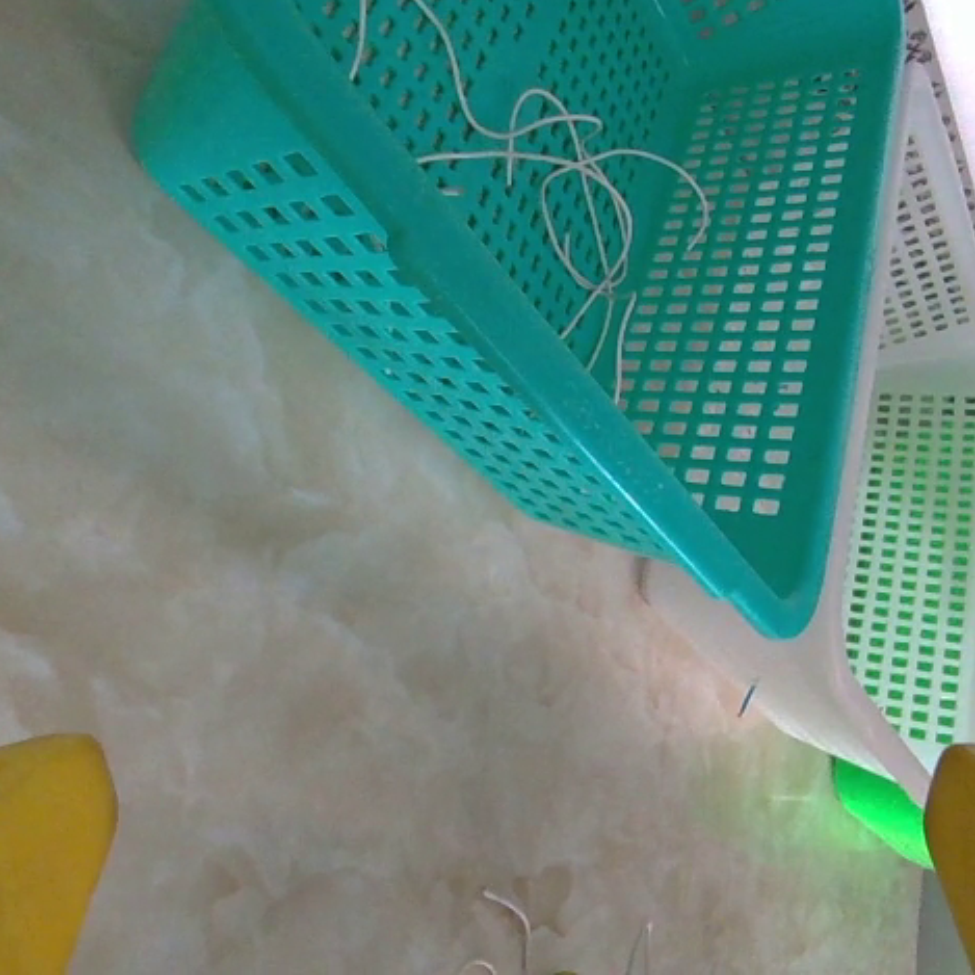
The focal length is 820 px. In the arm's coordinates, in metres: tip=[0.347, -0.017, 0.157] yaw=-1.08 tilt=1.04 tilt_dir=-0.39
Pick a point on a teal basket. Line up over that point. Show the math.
Teal basket: at (759, 82)
Going straight down, the gripper lands at: (11, 683)
Gap right in the image ≈ 0.300 m
Gap up in the image ≈ 0.277 m
Image right, in the arm's axes = (cos(yaw), sin(yaw)) = (cos(-1.08), sin(-1.08)) = (0.471, -0.882)
Image up, in the arm's axes = (-sin(yaw), cos(yaw)) = (0.882, 0.471)
Move = gap right × image right + gap up × image up = 0.300 × (0.471, -0.882) + 0.277 × (0.882, 0.471) = (0.386, -0.134) m
Target = tip + move = (0.347, -0.017) + (0.386, -0.134) = (0.733, -0.151) m
Distance to move = √(0.386² + (-0.134)²) = 0.409 m
Lined up before moving (within 0.02 m)? 0.409 ≥ 0.02, so no
